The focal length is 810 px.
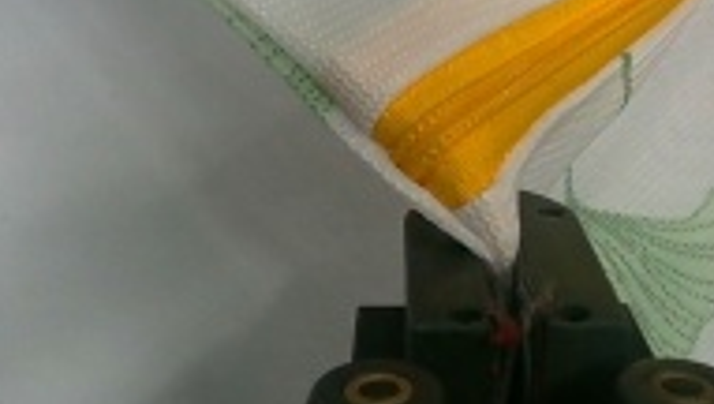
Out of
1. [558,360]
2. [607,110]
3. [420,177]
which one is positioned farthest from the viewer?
[607,110]

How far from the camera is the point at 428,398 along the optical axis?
0.069 metres

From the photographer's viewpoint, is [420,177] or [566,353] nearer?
[566,353]

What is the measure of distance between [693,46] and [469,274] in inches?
4.16

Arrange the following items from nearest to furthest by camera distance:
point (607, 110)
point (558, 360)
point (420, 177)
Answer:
point (558, 360), point (420, 177), point (607, 110)

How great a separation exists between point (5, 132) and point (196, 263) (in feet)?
0.117

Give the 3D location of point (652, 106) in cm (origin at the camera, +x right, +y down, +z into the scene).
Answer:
(5.8, -1.9, 15.8)

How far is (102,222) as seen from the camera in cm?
12.7

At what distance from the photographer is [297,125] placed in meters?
0.129

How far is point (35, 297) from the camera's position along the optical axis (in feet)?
0.395

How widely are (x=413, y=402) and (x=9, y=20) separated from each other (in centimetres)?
10.3

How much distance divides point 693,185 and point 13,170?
0.382 feet

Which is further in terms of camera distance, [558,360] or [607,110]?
[607,110]

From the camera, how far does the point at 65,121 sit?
0.433 ft

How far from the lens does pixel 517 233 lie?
96 millimetres

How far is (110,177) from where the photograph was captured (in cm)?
13.0

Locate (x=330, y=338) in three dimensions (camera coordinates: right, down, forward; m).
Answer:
(-0.004, 0.022, 0.128)

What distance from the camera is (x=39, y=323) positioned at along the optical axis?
119mm

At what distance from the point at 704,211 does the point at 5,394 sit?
118mm

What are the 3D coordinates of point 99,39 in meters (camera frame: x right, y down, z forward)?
(-0.043, -0.027, 0.139)

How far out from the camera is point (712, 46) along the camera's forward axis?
0.554ft
